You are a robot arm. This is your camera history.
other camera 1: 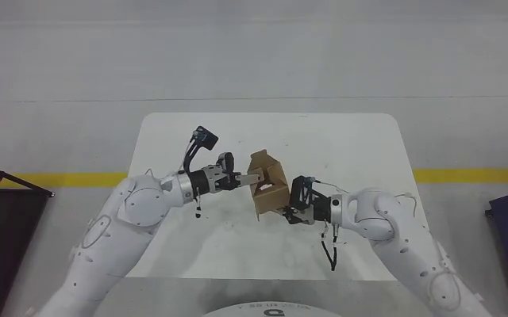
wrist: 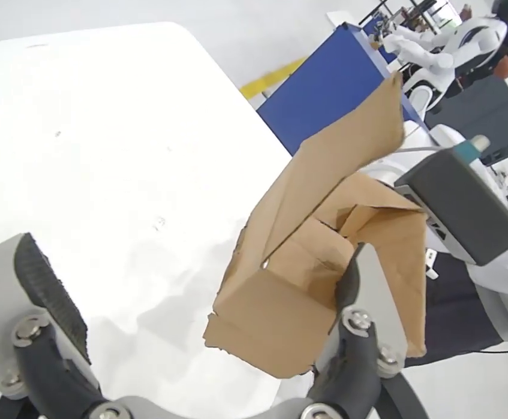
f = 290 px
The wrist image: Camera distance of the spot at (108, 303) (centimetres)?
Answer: In camera coordinates, the spot at (108, 303) has a depth of 28.6 cm.
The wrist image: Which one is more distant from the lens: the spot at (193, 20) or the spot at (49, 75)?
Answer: Of the spot at (193, 20) and the spot at (49, 75), the one with the larger depth is the spot at (193, 20).
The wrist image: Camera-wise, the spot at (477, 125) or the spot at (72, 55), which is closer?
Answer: Of the spot at (477, 125) and the spot at (72, 55), the camera is closer to the spot at (72, 55).
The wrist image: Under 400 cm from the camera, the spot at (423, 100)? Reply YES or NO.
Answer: YES
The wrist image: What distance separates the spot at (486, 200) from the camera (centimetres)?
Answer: From the lens, the spot at (486, 200) is about 17.0 cm away.
